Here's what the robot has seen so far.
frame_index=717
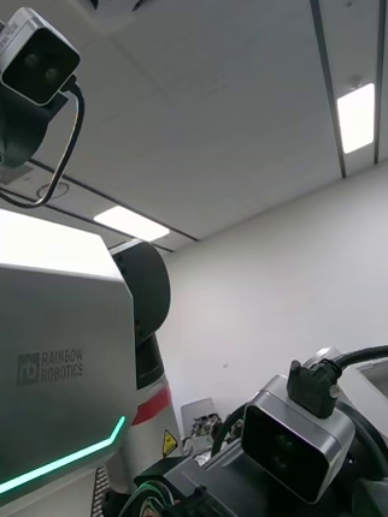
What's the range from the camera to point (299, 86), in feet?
12.3
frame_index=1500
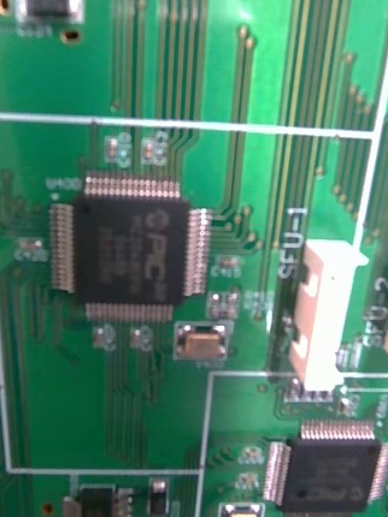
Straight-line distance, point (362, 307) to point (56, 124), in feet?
0.1
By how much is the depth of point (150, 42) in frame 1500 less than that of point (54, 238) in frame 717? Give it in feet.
0.9
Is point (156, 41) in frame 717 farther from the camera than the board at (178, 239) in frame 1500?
Yes.
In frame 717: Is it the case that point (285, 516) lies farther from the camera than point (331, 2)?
No.
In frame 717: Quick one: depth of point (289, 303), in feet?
18.8
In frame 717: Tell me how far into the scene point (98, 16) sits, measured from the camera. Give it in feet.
7.8
